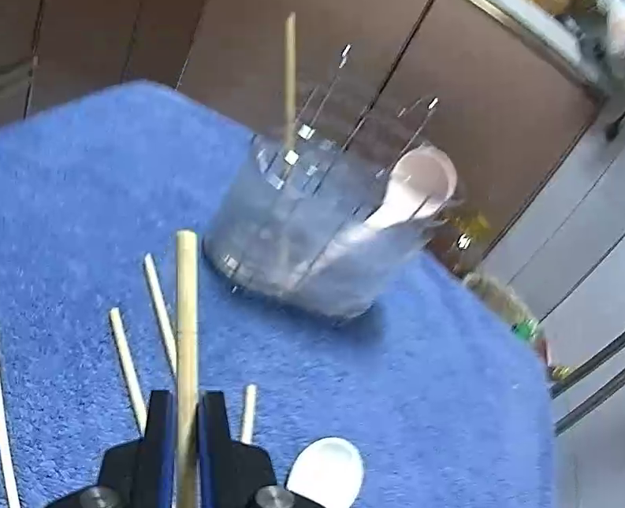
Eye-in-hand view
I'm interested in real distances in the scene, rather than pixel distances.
Quick check: how far is point x=489, y=5 from point x=30, y=290?

101.2 centimeters

distance from camera to point x=327, y=491?

25.3 centimeters

Find the distance between point x=184, y=81 and the camera.

112.9 centimeters

What distance separates point x=489, y=5 from the camera?

88.9 centimeters

what is distance of point x=132, y=209 to the camera

34.7 centimeters

need distance point x=132, y=209 to point x=44, y=76

38.0 centimeters

Along the viewing direction, how far away is point x=228, y=448?

9.4 centimeters

depth of point x=44, y=76

56.4 centimeters

